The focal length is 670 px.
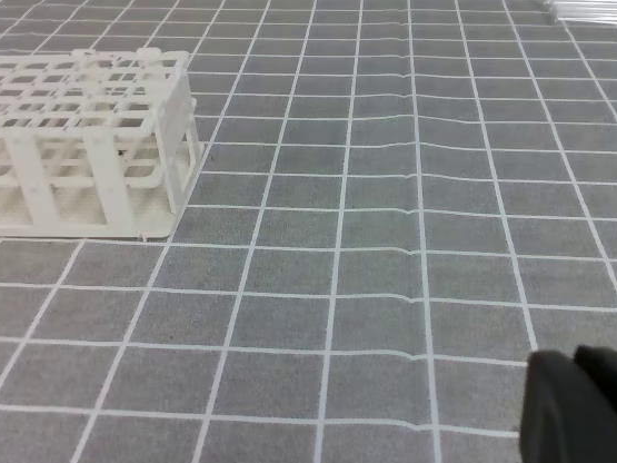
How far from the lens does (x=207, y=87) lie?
548mm

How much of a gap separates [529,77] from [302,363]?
0.354m

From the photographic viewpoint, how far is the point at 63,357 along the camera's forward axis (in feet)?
1.026

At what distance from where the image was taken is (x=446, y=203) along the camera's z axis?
40.5 cm

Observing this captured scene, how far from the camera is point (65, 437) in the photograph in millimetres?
277

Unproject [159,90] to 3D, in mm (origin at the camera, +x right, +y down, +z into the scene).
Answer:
(-83, -79, 384)

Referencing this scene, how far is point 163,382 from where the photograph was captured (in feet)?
0.979

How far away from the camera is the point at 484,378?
0.963ft

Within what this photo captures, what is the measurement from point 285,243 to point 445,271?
8.9 centimetres

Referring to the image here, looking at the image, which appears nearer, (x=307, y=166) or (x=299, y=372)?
(x=299, y=372)

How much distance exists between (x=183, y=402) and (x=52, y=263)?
130 millimetres

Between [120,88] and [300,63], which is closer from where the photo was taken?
[120,88]

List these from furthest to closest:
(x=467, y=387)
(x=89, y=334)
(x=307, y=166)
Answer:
1. (x=307, y=166)
2. (x=89, y=334)
3. (x=467, y=387)

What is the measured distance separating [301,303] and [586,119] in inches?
10.90

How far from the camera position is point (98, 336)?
323 millimetres

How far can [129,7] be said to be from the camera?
0.704 meters

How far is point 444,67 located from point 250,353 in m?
0.351

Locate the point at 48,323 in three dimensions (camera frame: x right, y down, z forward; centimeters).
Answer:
(-12.7, 4.5, 33.1)

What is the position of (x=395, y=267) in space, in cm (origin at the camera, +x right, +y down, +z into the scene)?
(4.6, 1.9, 35.6)

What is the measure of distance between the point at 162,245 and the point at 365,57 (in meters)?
0.294

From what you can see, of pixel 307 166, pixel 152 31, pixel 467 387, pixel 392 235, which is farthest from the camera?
pixel 152 31

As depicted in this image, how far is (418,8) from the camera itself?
0.690m

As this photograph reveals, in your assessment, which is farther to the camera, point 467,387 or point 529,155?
point 529,155
